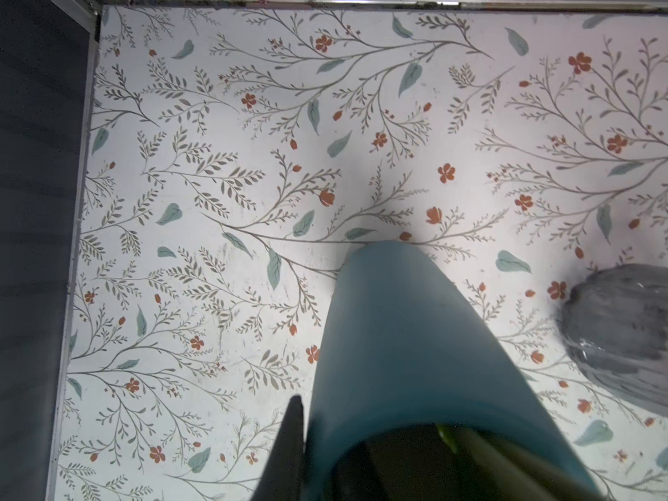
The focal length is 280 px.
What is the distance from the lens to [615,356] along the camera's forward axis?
8.42 inches

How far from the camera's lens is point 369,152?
28.3cm

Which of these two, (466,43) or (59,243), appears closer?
(466,43)

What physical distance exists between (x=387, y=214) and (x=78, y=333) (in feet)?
1.209

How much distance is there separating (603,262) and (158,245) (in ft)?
1.436

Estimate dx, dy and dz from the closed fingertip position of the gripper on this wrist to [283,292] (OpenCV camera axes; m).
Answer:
(-0.046, -0.010, 0.196)

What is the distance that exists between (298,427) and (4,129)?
0.426 m

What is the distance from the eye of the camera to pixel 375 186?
0.283 meters

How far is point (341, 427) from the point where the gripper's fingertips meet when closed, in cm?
2.2

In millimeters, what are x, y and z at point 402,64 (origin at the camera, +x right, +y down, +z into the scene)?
(66, -170, 281)

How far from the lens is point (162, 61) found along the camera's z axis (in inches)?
11.74

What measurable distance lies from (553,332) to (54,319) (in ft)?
1.867

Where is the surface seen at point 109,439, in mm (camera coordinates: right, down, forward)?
(-255, 201, 303)

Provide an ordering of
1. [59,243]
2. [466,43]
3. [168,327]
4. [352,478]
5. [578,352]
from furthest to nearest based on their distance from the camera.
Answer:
1. [59,243]
2. [168,327]
3. [466,43]
4. [578,352]
5. [352,478]

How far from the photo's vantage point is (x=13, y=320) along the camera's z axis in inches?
11.71

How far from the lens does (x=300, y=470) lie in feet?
0.215

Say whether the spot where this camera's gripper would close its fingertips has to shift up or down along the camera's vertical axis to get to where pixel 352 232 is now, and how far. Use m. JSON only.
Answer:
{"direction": "up", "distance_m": 0.068}

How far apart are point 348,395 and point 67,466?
0.439 metres

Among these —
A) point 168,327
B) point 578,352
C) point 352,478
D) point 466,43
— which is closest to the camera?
point 352,478

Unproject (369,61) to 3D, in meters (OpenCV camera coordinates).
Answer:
(0.035, -0.176, 0.283)

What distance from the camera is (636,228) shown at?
10.50 inches

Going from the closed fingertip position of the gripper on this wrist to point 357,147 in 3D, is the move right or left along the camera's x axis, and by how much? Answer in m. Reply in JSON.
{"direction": "right", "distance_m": 0.029}

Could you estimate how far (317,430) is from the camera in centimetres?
7.2

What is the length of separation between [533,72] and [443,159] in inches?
4.25

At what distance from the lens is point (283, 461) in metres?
0.065
